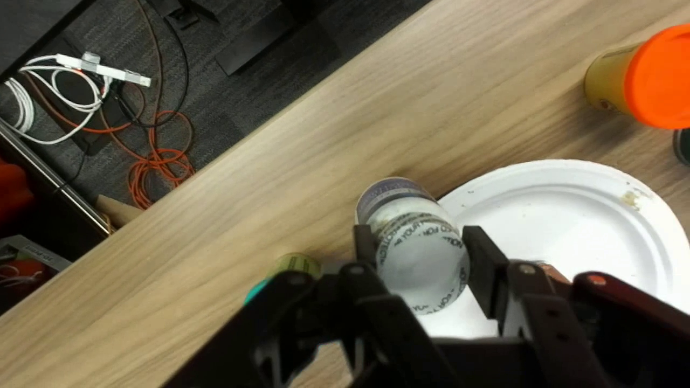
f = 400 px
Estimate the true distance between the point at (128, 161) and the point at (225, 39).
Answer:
54 centimetres
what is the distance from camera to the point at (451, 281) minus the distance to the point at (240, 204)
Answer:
-11 centimetres
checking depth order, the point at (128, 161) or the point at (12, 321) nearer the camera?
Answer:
the point at (12, 321)
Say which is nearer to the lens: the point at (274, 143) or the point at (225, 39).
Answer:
the point at (274, 143)
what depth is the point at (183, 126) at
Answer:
132 centimetres
